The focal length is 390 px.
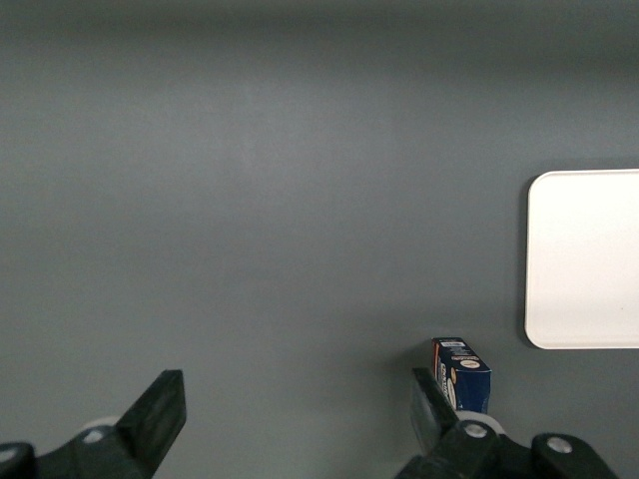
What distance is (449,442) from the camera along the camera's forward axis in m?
0.10

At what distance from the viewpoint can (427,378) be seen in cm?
13.5

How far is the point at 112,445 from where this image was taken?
0.327 ft

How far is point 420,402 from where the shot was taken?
0.13 meters
